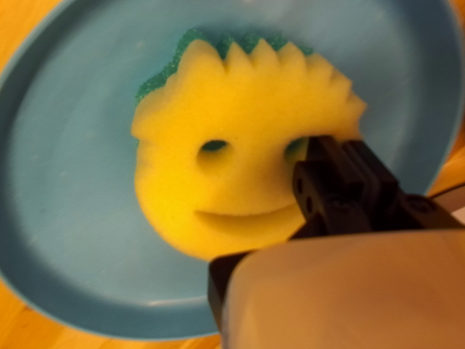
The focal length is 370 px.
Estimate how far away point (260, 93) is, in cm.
13.4
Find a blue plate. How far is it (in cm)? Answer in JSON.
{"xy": [81, 256], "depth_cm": 21.8}
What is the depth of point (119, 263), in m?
0.229
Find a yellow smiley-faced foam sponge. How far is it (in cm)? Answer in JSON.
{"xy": [230, 110], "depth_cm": 13.6}
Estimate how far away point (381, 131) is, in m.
0.214
